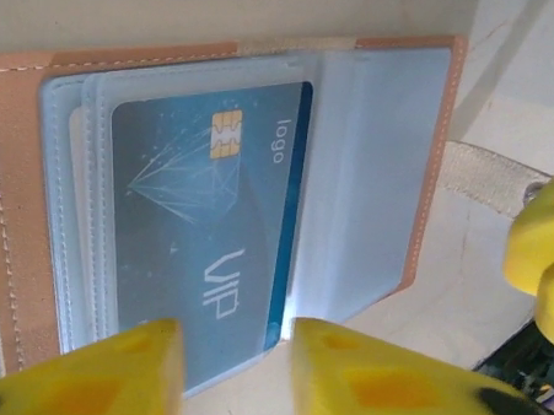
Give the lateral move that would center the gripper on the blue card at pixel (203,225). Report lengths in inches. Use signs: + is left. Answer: 0.3
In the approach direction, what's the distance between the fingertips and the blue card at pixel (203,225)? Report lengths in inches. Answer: 1.3
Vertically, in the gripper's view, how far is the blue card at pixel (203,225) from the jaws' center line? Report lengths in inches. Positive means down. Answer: -0.2
